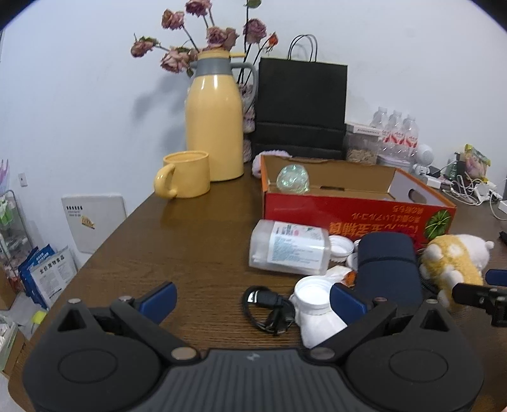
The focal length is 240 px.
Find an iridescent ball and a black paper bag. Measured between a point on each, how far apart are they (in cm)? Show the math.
Iridescent ball: pixel (293, 179), depth ~ 41.3 cm
Black paper bag: pixel (301, 108), depth ~ 58.1 cm
Gap across the image ~ 25.1 cm
Depth gap = 58.1 - 41.3 = 16.8 cm
Straight-line distance = sqrt(gap across the image**2 + depth gap**2) = sqrt(25.1**2 + 16.8**2) = 30.2 cm
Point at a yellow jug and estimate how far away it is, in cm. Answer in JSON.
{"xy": [215, 127], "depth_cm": 46.9}
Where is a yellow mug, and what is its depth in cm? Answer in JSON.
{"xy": [187, 174], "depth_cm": 42.1}
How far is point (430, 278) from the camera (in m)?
0.203
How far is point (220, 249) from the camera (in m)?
0.299
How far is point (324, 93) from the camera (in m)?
0.551
